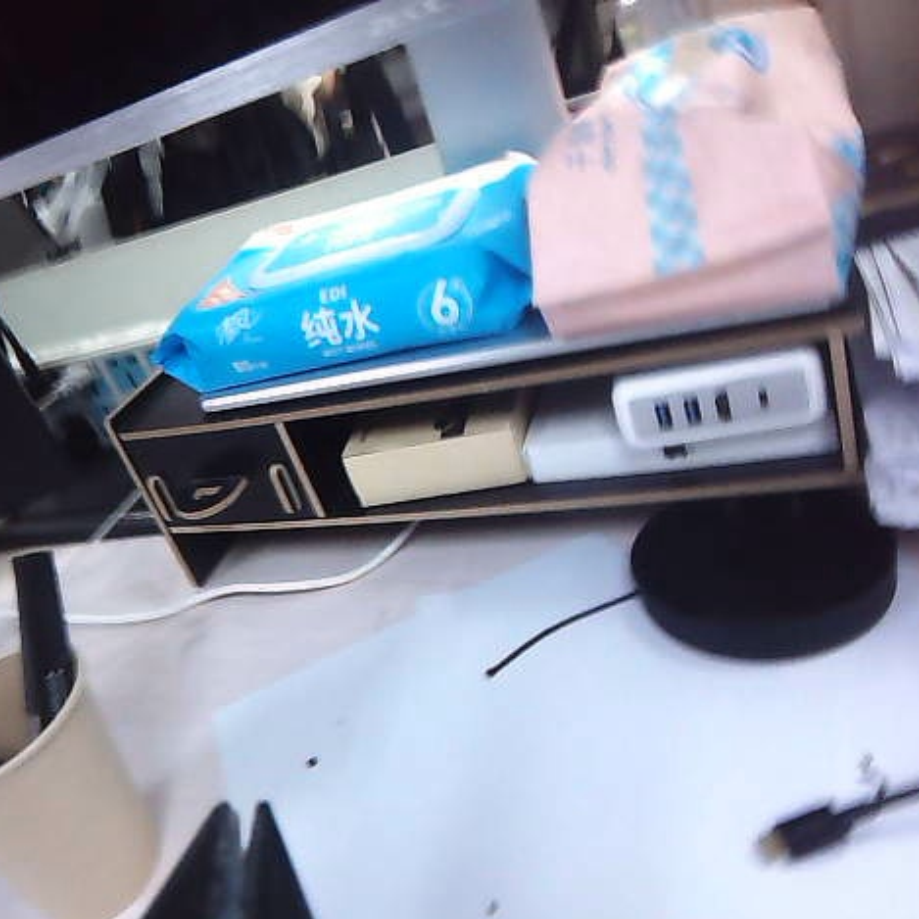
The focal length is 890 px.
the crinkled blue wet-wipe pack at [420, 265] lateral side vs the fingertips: Right
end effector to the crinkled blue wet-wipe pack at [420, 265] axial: 31.5 cm
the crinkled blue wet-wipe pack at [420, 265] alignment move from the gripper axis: Right by 4.0 cm, then down by 4.6 cm
